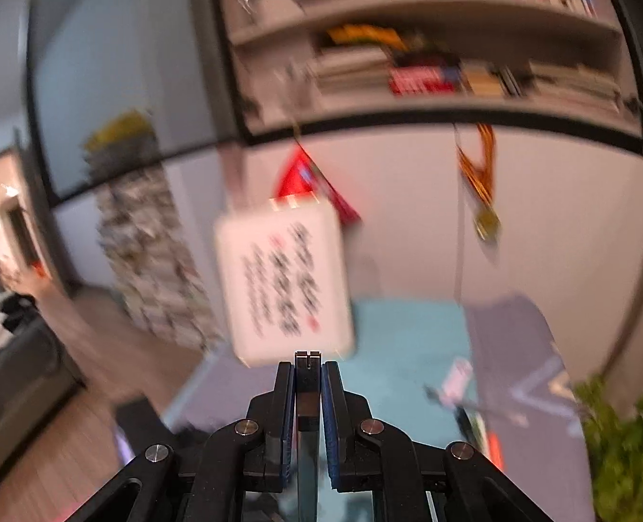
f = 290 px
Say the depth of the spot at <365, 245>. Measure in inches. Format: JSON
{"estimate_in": 27.9}

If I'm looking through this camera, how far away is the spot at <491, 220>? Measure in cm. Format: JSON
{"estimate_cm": 54.5}

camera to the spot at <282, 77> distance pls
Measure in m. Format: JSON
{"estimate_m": 0.649}

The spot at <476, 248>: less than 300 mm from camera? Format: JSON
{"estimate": false}

